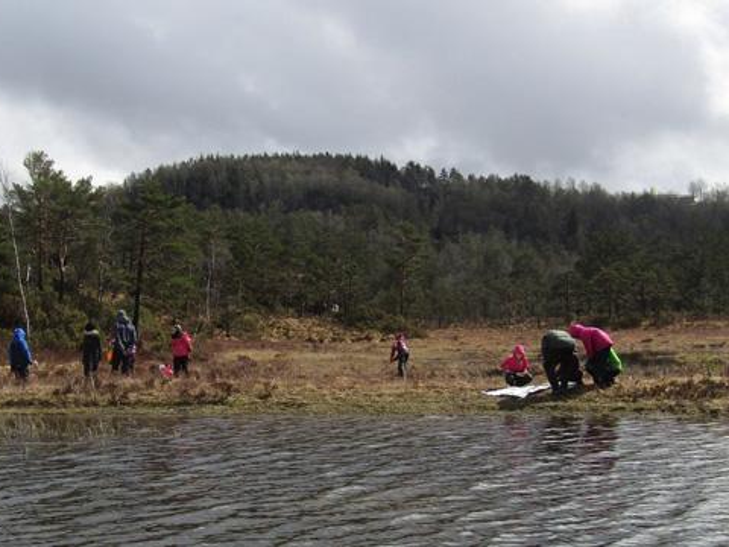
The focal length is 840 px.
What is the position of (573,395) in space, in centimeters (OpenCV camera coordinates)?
(460, 270, 1874)

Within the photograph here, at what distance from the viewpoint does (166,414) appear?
61.1 feet

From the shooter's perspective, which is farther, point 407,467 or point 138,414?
point 138,414

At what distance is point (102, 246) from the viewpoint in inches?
2547

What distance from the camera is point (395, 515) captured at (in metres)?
8.96

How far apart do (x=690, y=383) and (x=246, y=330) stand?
182 feet

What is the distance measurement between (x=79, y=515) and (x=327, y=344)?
5715cm

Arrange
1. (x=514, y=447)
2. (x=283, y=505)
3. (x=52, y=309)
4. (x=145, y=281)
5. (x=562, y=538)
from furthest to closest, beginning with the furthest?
(x=145, y=281) → (x=52, y=309) → (x=514, y=447) → (x=283, y=505) → (x=562, y=538)

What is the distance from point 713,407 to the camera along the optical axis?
17091 millimetres

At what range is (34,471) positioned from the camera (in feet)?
38.1

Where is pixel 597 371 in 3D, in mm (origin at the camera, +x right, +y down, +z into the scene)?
(5303, 2235, 19393)

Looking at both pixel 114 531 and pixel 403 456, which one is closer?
pixel 114 531

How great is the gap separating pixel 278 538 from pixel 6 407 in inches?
535

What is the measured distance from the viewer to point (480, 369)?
34.3 m

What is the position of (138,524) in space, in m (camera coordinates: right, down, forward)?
(-2.35, 2.62, 8.58)

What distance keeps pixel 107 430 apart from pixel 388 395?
681 centimetres

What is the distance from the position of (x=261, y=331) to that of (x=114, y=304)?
16.4m

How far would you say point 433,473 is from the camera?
11281mm

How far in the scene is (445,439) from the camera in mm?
14178

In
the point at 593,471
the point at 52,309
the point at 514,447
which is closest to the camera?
the point at 593,471

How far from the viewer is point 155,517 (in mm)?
8918

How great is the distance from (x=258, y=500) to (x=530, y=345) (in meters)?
53.5
